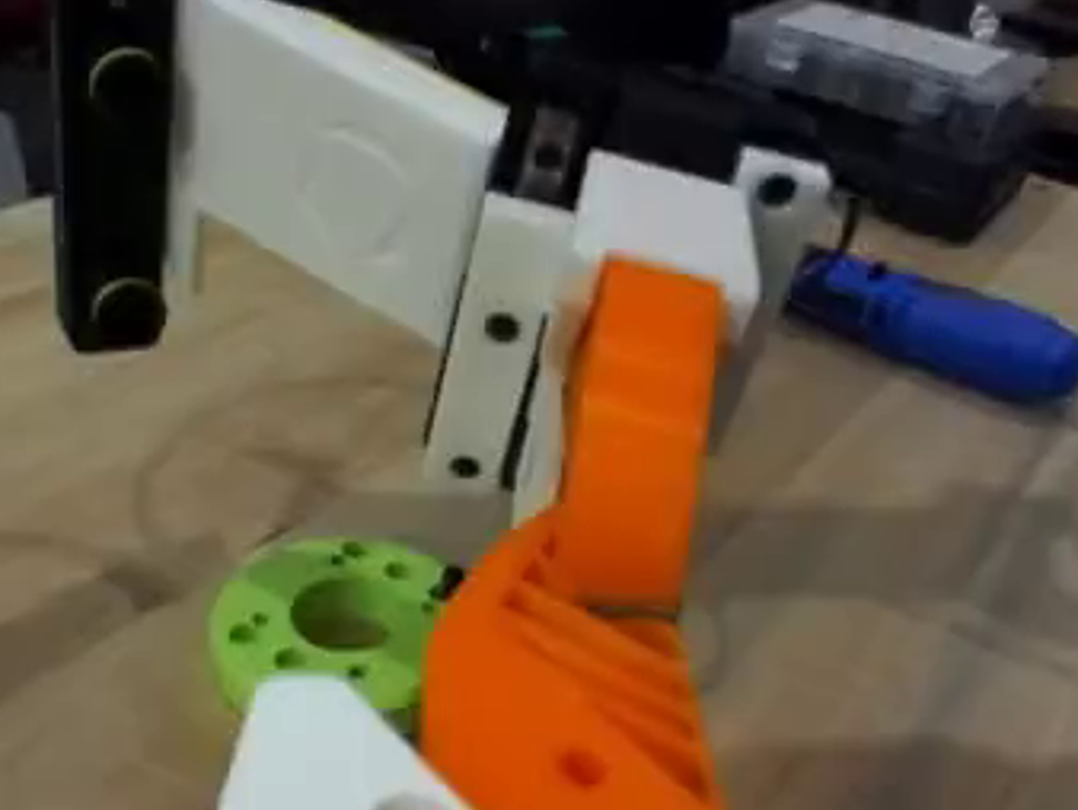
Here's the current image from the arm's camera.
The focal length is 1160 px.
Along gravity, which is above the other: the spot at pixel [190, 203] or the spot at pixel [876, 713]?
The spot at pixel [190, 203] is higher.
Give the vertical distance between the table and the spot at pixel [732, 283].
It's 20.4 centimeters up.
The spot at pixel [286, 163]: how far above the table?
Its height is 17.5 centimeters.
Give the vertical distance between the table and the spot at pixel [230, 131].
It's 17.8 centimeters up.
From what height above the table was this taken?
It's 28.2 centimeters up.
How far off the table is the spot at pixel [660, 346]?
It's 20.1 centimeters up.
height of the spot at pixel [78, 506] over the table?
It's 0.0 centimeters up.
